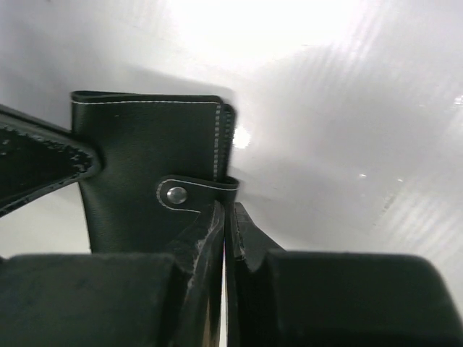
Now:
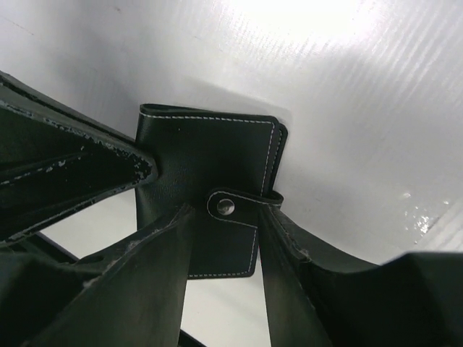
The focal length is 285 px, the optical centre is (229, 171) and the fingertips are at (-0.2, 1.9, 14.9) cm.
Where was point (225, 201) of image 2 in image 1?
[176, 189]
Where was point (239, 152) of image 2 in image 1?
[186, 136]
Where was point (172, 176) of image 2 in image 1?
[117, 166]
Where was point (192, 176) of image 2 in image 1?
[138, 167]
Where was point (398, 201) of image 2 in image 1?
[354, 183]
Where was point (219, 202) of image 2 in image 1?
[170, 190]
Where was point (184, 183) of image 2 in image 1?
[130, 173]
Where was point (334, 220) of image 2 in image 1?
[293, 205]
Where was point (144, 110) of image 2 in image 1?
[75, 98]
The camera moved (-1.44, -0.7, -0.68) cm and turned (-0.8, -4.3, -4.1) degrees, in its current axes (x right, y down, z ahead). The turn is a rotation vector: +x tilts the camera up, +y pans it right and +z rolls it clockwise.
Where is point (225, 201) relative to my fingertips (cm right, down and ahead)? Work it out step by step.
Match in image 1: (176, 189)
Lens distortion: small
With the camera's turn undone = (176, 189) rotated by (0.8, 4.3, 4.1) degrees = (197, 182)
Disparity in x = 197 - 225 = -28 px
Pixels from centre = 197 - 229 = -32 px
Depth = (focal length × move right - pixels from centre × move ahead) / disparity = (285 × (-1.44) - (-32) × (-0.68)) / (-28) = (-410.4 - 21.76) / (-28) = -432.16 / (-28) = 15.4 cm
Right of the camera = (x - centre x) × depth / focal length = (225 - 229) × 15.4 / 285 = -0.2 cm
Down from the camera = (y - centre y) × depth / focal length = (201 - 171) × 15.4 / 285 = 1.6 cm
From the fingertips = (right, down, depth) - fingertips = (-0.2, 1.6, 15.4) - (-0.2, 1.9, 14.9) = (0.0, -0.3, 0.5) cm
Between the fingers? yes
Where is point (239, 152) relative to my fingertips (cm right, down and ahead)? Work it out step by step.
Match in image 1: (186, 136)
Lens distortion: small
With the camera's turn undone = (186, 136) rotated by (0.8, 4.3, 4.1) degrees = (210, 130)
Disparity in x = 210 - 239 = -29 px
Pixels from centre = 210 - 229 = -19 px
Depth = (focal length × move right - pixels from centre × move ahead) / disparity = (285 × (-1.44) - (-19) × (-0.68)) / (-29) = (-410.4 - 12.92) / (-29) = -423.32 / (-29) = 14.6 cm
Right of the camera = (x - centre x) × depth / focal length = (239 - 229) × 14.6 / 285 = 0.5 cm
Down from the camera = (y - centre y) × depth / focal length = (152 - 171) × 14.6 / 285 = -1.0 cm
From the fingertips = (right, down, depth) - fingertips = (0.5, -1.0, 14.6) - (-0.2, 1.9, 14.9) = (0.7, -2.9, -0.3) cm
Between the fingers? no
